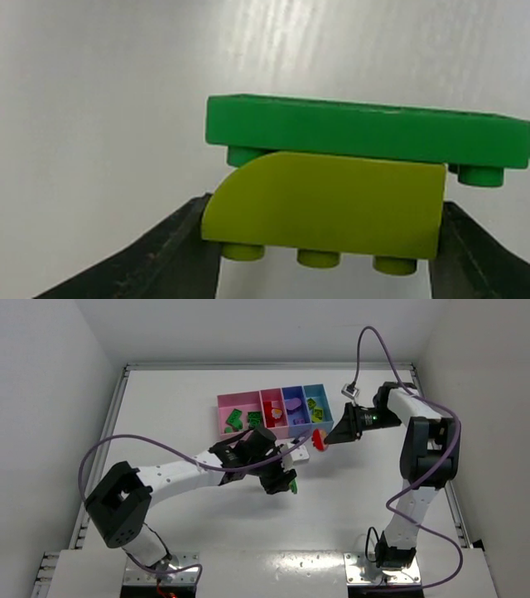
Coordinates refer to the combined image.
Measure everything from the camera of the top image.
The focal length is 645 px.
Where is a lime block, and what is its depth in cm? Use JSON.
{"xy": [326, 206], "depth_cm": 12.4}
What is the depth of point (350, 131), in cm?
12.4
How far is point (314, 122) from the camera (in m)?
0.12
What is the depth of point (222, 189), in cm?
12.5
